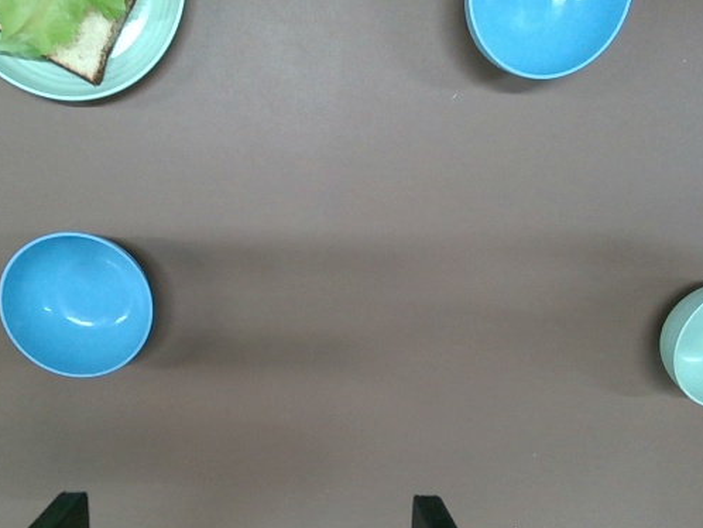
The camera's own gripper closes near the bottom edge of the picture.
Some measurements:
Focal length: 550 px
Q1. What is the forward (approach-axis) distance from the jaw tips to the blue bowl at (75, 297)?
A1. 37.6 centimetres

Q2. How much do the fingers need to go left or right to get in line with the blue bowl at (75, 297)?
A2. left 19.9 centimetres

